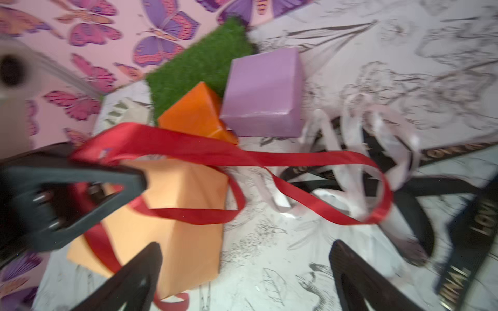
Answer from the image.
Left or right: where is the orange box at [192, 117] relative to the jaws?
left

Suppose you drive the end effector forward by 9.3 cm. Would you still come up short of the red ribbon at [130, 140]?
no

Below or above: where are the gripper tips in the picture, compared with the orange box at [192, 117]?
below

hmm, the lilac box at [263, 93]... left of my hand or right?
right

